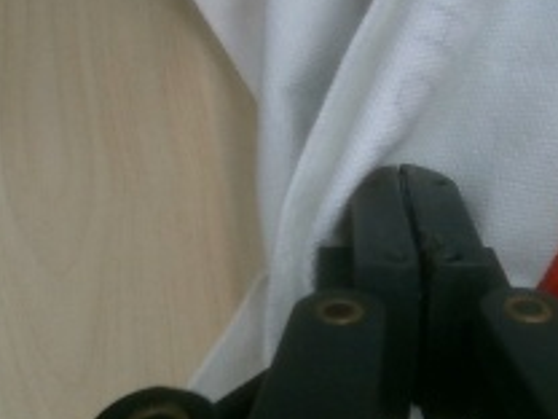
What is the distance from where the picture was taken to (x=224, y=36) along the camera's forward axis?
7.18 inches

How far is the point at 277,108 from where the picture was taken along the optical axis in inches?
5.61

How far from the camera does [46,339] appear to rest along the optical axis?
0.168 meters

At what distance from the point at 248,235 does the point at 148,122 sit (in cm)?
4.7

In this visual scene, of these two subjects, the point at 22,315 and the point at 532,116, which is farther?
the point at 22,315

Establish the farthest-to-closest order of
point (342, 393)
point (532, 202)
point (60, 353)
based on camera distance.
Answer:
point (60, 353) > point (532, 202) > point (342, 393)

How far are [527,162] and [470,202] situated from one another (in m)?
0.014

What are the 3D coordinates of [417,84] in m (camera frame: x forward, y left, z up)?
(0.096, -0.023, 0.021)

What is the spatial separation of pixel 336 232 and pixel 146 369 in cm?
8.3

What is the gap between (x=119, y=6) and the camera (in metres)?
0.194

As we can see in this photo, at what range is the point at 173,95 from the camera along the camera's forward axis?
0.184m

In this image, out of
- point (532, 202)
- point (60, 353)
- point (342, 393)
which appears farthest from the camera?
point (60, 353)

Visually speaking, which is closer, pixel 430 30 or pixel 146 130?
pixel 430 30

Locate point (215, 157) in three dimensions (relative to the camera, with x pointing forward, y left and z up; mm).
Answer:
(178, 18, 16)

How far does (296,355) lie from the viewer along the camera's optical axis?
0.208ft

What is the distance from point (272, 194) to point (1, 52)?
0.109 m

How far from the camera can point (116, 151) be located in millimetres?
181

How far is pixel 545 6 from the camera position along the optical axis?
8.5 cm

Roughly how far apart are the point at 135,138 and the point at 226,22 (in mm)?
46

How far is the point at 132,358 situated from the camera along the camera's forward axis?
0.541 ft

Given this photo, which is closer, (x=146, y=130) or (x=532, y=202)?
(x=532, y=202)

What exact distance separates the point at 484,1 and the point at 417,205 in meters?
0.035

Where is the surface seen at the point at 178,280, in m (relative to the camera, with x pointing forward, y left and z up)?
(0.169, 0.028, -0.020)
